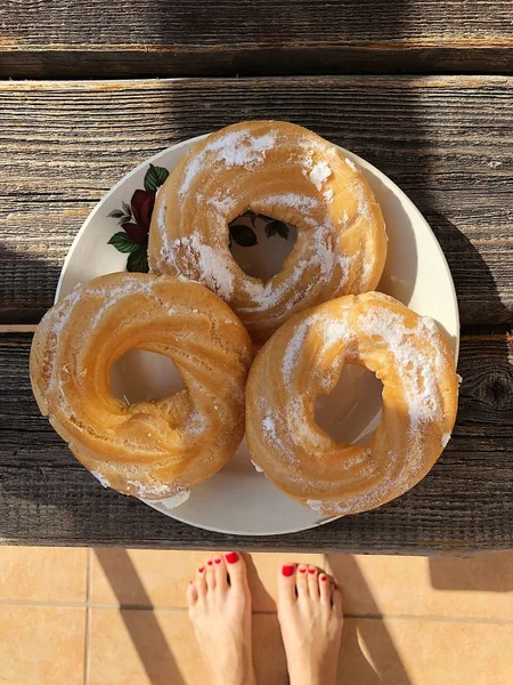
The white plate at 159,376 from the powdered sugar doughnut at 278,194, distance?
112 mm
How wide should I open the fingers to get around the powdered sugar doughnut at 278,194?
109 mm
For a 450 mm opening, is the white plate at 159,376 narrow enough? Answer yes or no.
yes
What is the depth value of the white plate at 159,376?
509 mm
